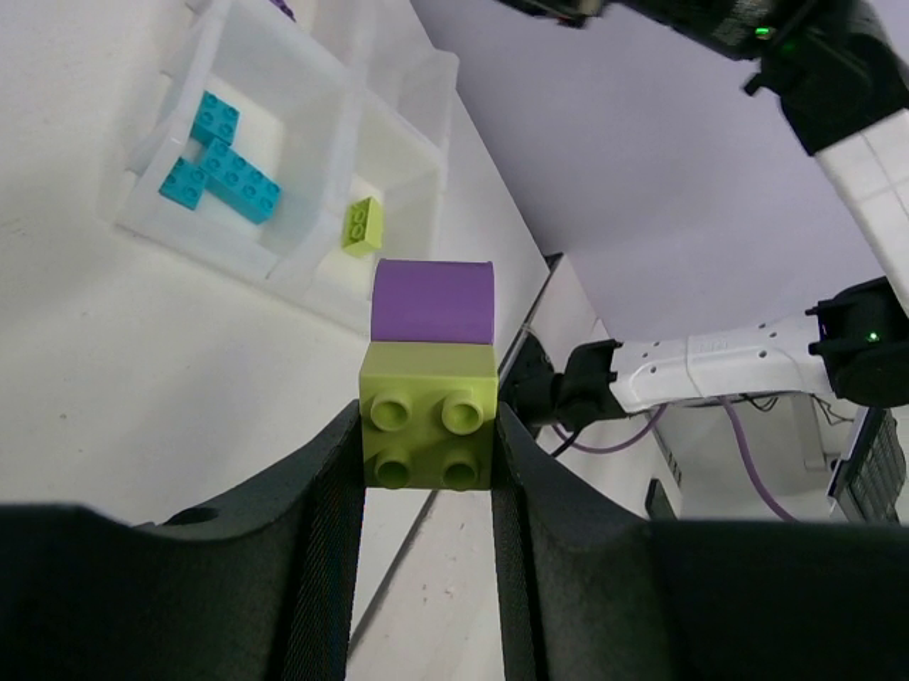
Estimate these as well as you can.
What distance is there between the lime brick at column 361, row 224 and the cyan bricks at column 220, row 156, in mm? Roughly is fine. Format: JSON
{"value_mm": 138}
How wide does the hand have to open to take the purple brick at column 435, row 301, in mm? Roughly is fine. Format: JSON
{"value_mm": 31}
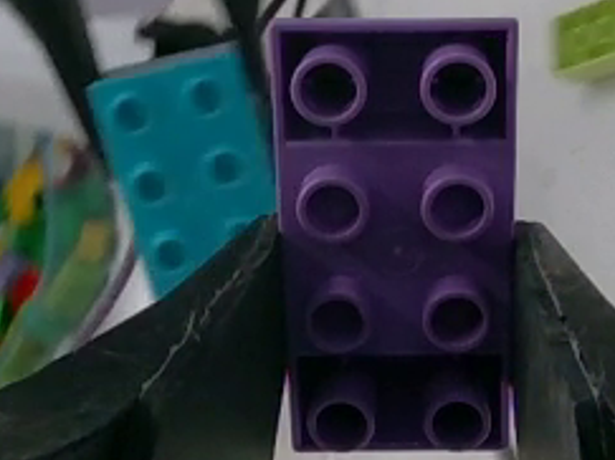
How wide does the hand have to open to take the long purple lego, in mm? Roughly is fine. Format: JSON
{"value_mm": 32}
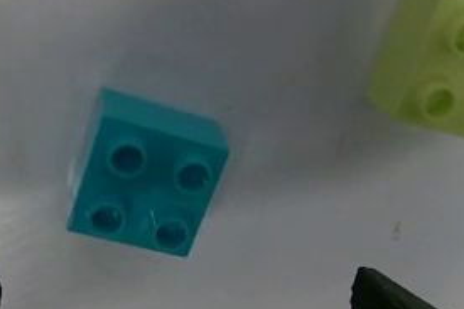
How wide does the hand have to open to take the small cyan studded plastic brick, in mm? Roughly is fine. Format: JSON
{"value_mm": 31}
